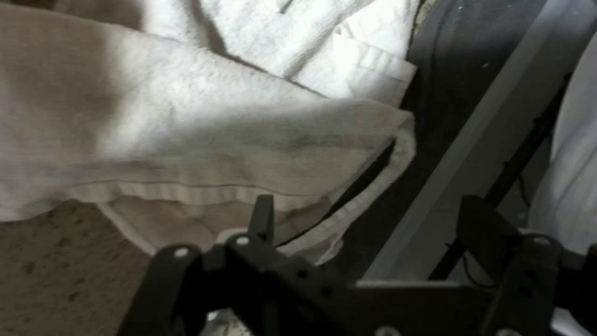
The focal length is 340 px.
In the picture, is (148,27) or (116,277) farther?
(116,277)

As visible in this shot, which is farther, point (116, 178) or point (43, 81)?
point (116, 178)

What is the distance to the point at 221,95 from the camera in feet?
0.770

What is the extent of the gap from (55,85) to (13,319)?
198mm

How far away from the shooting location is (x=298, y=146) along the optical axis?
0.816 ft

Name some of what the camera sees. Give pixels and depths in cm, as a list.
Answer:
- towel (224,122): 24.0 cm

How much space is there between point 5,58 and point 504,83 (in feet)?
1.064

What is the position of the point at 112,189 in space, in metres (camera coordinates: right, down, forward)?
(-0.136, 0.015, 0.247)

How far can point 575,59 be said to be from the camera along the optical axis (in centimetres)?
25.7

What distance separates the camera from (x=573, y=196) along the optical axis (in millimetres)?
184

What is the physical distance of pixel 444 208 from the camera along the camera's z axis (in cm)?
26.8

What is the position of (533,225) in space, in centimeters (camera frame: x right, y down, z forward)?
(14.2, 3.5, 20.9)

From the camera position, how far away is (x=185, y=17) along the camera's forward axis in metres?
0.221

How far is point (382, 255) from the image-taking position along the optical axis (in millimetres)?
291

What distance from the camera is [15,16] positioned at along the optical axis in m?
0.199

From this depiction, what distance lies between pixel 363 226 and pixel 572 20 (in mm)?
218

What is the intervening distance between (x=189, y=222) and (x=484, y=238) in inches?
7.73

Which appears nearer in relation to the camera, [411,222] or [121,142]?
[121,142]
